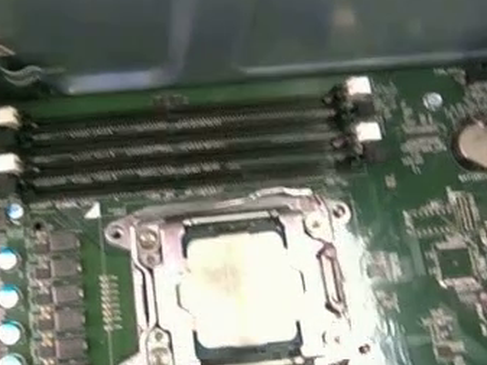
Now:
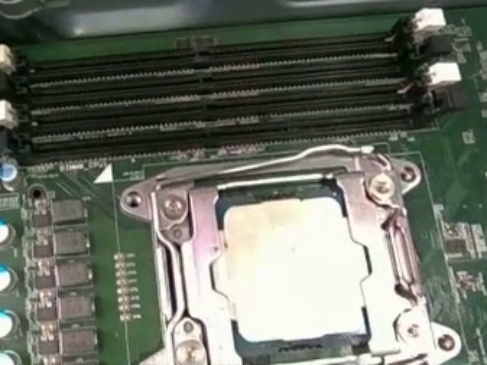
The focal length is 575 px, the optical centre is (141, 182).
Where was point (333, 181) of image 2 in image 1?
[277, 218]
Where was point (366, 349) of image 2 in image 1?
[299, 354]
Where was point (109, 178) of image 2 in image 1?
[96, 214]
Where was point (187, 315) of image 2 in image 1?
[157, 326]
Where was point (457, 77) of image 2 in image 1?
[378, 136]
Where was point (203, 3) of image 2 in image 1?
[174, 69]
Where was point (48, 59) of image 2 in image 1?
[47, 116]
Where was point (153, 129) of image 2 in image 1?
[133, 174]
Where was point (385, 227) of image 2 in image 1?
[318, 256]
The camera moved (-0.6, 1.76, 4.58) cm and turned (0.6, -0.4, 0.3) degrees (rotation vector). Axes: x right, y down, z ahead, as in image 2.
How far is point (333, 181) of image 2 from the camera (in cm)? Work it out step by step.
Same point in image 1: (277, 218)
Lens distortion: small
Without the rotation = (277, 218) rotated by (-0.6, 0.4, -0.3) degrees = (282, 223)
Disparity in x = 282 - 333 = -51 px
Pixels from centre = 282 - 141 = 141 px
Depth = (focal length · move right - pixels from centre · move ahead) / disparity = (575 · (-0.6) - 141 · 4.58) / (-51) = (-345 - 645.78) / (-51) = -990.78 / (-51) = 19.4 cm
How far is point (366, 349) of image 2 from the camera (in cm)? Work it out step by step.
Same point in image 1: (299, 354)
Lens distortion: small
Without the rotation = (299, 354) rotated by (-0.6, 0.4, -0.3) degrees = (305, 360)
Disparity in x = 305 - 366 = -61 px
Pixels from centre = 305 - 141 = 164 px
Depth = (focal length · move right - pixels from centre · move ahead) / disparity = (575 · (-0.6) - 164 · 4.58) / (-61) = (-345 - 751.12) / (-61) = -1096.12 / (-61) = 18.0 cm
